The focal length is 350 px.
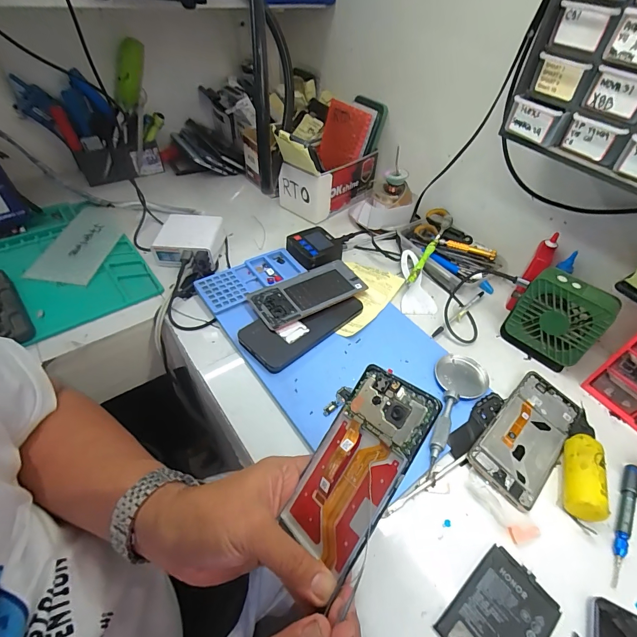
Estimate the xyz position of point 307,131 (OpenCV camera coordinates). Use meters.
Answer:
(-0.017, -0.367, 0.695)

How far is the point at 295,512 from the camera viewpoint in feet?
0.91

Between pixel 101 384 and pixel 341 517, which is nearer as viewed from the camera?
pixel 341 517

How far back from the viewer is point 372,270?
55.6 cm

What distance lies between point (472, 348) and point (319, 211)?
0.37 m

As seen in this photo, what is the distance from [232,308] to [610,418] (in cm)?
50.2

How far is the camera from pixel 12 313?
0.46 metres

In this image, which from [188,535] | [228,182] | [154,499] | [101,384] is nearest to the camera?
[188,535]

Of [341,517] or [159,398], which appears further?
[159,398]

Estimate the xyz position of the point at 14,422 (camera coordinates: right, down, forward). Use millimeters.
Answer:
(-246, 86, 299)

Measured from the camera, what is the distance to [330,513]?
10.11 inches

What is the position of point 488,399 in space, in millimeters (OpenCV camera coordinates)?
(205, 97, 398)

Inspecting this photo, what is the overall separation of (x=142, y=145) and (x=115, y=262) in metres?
0.31

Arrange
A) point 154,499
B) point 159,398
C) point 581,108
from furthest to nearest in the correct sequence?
point 159,398 → point 581,108 → point 154,499

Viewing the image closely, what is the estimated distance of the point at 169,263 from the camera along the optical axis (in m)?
0.55

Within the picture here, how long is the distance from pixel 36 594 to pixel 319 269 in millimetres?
428

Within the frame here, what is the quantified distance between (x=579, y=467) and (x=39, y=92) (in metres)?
0.98

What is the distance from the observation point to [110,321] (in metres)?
0.48

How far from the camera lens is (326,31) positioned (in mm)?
684

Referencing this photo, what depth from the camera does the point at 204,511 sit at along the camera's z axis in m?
0.24

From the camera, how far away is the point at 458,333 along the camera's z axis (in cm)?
47.4

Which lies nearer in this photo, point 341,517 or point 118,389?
point 341,517

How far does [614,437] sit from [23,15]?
91.9 cm
